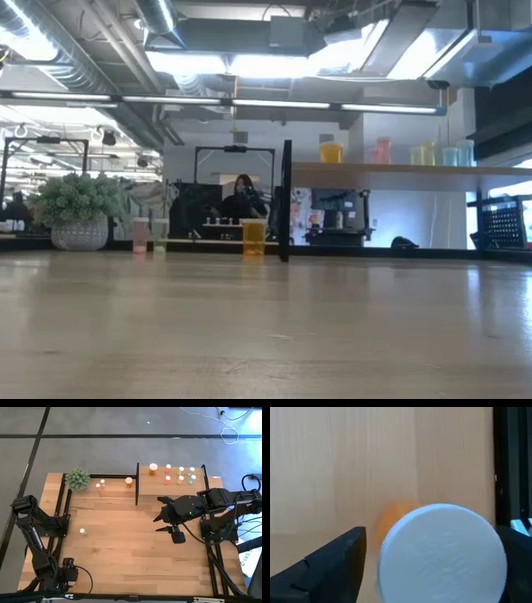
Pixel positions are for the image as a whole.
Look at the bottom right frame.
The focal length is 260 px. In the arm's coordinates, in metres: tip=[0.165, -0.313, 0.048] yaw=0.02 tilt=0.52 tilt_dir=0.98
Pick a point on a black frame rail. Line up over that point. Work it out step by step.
Black frame rail: at (513, 434)
Going straight down, the gripper lands at: (426, 540)
Offset right in the image ~ 0.068 m
Offset up in the image ~ 0.058 m
Image right, in the arm's axes = (cos(yaw), sin(yaw)) = (cos(0.02), sin(0.02)) = (1.000, 0.020)
Image up, in the arm's axes = (-sin(yaw), cos(yaw)) = (-0.020, 1.000)
Move = offset right * image right + offset up * image up = 0.068 * (1.000, 0.020) + 0.058 * (-0.020, 1.000) = (0.067, 0.059) m
New position = tip + move = (0.165, -0.313) + (0.067, 0.059) = (0.232, -0.254) m
Length of the move = sqrt(0.067**2 + 0.059**2) = 0.089 m
Lined up before the move (within 0.02 m)? 0.089 >= 0.02, so no
